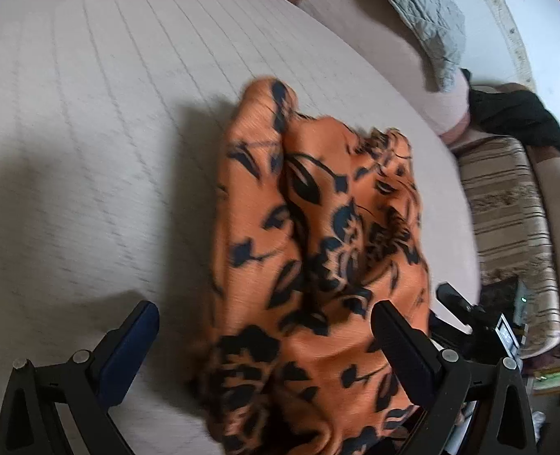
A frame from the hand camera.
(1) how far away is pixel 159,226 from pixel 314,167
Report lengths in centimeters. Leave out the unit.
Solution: 8.8
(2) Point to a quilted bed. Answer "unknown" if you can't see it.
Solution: 80,133
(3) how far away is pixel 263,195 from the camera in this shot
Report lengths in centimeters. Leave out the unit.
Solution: 11.5
